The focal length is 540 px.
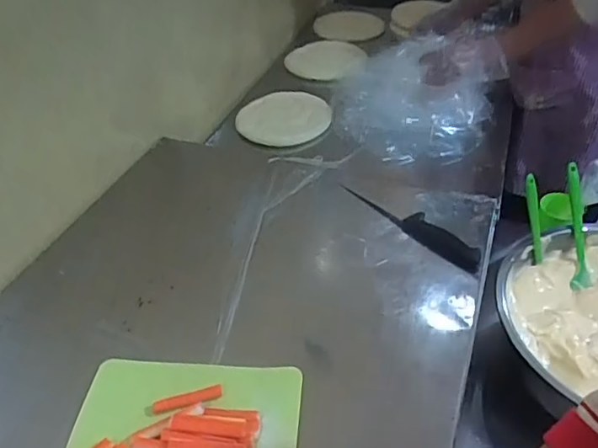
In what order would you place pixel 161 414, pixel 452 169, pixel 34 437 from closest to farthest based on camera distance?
pixel 161 414 → pixel 34 437 → pixel 452 169

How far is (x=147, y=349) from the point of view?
654 mm

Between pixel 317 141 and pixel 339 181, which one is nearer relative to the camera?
pixel 339 181

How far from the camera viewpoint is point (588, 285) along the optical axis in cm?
91.5

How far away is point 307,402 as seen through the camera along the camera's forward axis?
611mm

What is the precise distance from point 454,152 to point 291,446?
709 mm

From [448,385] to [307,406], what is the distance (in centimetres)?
15.9

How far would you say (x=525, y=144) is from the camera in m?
1.185

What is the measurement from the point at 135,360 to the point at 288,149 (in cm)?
55.2

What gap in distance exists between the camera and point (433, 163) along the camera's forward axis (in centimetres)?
106.9

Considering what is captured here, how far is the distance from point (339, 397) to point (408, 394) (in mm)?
77

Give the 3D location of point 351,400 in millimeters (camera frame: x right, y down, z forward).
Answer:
(59, 198, 608)

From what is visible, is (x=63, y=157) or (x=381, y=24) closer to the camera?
(x=63, y=157)

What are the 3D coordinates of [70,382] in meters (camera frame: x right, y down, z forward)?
(-0.284, 0.197, 0.672)

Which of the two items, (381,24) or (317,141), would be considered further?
(381,24)

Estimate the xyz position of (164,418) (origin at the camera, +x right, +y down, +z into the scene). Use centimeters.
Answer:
(-14.2, 20.5, 57.1)

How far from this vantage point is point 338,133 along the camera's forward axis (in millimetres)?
1088

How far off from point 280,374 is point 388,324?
0.157 metres

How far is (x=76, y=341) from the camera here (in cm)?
68.1

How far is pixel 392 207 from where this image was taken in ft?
2.678

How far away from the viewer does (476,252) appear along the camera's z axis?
0.729 meters

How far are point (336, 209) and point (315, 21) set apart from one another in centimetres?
83.9

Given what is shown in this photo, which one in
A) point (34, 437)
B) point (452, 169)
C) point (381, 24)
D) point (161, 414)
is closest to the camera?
point (161, 414)
